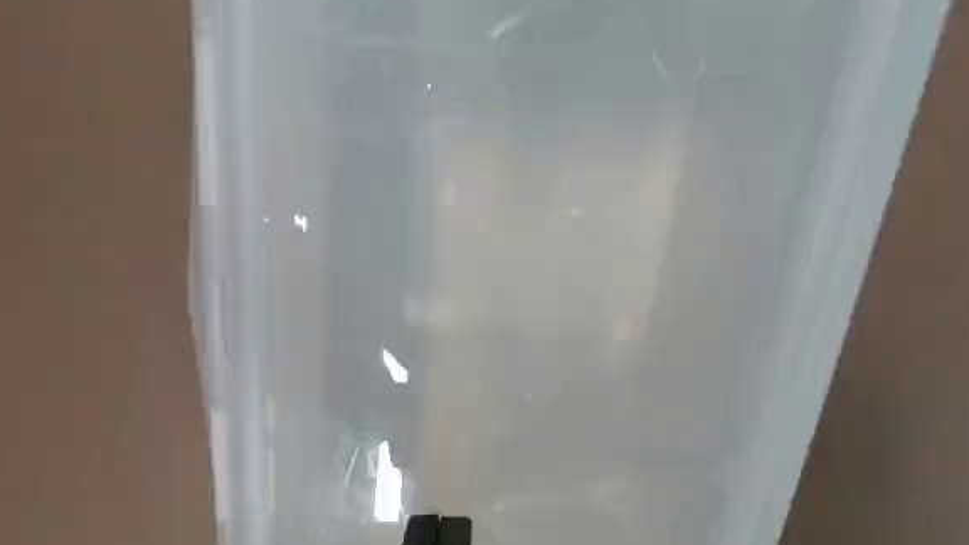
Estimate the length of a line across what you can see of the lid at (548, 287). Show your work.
Real size ≈ 28.7 cm
Endpoints: (192, 283), (857, 291)
Size in pixels = sqrt((857 - 192)^2 + (291 - 283)^2) = 665 px
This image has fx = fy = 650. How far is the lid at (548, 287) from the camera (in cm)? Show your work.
Distance = focal length * real size / size in pixels = 650 * 28.7 / 665 = 28.1 cm
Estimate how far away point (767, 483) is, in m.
0.307
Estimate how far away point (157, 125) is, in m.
0.258
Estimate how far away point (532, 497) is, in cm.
29.8
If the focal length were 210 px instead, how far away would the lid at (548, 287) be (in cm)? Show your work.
Distance = focal length * real size / size in pixels = 210 * 28.7 / 665 = 9.1 cm
